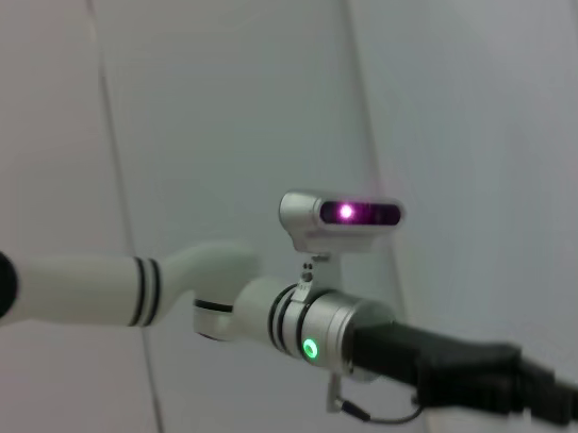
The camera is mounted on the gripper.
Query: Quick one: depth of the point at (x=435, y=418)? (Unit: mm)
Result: Depth: 921mm.
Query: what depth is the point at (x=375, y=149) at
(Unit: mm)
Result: The point at (x=375, y=149) sits about 950mm away.
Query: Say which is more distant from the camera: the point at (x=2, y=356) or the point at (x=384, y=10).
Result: the point at (x=384, y=10)
